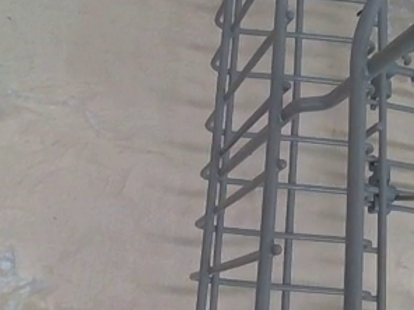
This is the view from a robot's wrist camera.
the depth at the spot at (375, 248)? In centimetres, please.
34.9 centimetres

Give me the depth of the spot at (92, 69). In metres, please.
0.353 metres

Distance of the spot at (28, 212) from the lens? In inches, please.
12.4 inches

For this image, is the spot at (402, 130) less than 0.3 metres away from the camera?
no

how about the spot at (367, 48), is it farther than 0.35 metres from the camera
no

